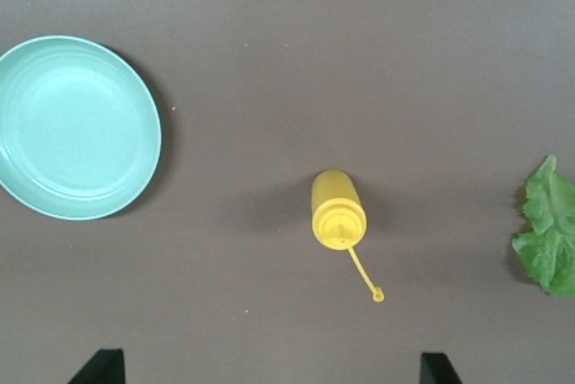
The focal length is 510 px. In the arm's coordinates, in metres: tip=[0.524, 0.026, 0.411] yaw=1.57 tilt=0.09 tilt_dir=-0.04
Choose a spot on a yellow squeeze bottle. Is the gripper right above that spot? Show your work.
Yellow squeeze bottle: at (340, 223)
Going straight down, the gripper lands at: (298, 159)
Gap right in the picture ≈ 0.038 m
Gap up in the picture ≈ -0.032 m
Picture right, in the arm's axes = (cos(yaw), sin(yaw)) = (cos(1.57), sin(1.57)) = (0.001, 1.000)
Picture up, in the arm's axes = (-sin(yaw), cos(yaw)) = (-1.000, 0.001)
Move = gap right × picture right + gap up × picture up = 0.038 × (0.001, 1.000) + (-0.032) × (-1.000, 0.001) = (0.032, 0.038) m
Target = tip + move = (0.524, 0.026) + (0.032, 0.038) = (0.556, 0.064) m
Distance to move = √(0.032² + 0.038²) = 0.050 m
Lined up (within 0.02 m)? 0.050 ≥ 0.02, so no
